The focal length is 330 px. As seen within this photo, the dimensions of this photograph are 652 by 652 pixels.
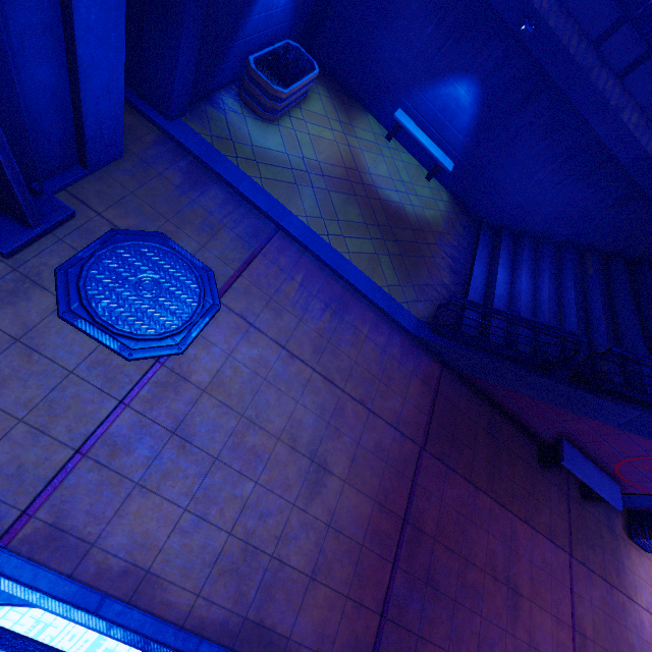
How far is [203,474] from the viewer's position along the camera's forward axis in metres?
4.53

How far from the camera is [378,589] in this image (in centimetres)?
518

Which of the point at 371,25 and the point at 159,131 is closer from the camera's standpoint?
the point at 159,131

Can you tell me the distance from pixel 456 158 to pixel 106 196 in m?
9.90

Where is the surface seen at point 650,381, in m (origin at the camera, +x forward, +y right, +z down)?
(7.82, 7.78, 1.33)

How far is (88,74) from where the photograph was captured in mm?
4027

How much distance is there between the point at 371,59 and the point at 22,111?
9183mm

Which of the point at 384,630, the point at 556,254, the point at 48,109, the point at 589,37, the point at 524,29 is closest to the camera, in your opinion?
the point at 48,109

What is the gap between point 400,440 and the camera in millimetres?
6477

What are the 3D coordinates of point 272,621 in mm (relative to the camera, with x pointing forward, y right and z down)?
(4312, -708, 3915)

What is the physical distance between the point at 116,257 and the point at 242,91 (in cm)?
513

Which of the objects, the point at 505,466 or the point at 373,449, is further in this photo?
the point at 505,466

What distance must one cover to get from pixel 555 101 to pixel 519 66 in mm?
1337

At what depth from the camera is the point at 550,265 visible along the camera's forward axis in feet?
33.7

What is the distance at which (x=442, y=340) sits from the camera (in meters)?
7.56

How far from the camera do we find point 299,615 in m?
4.49

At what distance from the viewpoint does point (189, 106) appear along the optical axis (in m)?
6.74

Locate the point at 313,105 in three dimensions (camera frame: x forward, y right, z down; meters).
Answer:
(9.05, -0.35, -6.12)

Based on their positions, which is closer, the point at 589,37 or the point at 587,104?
the point at 589,37

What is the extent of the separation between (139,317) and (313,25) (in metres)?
9.78

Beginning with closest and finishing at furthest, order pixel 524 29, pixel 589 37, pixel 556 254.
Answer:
pixel 524 29 < pixel 589 37 < pixel 556 254

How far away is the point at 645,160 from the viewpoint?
870cm

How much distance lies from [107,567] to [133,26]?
308 inches
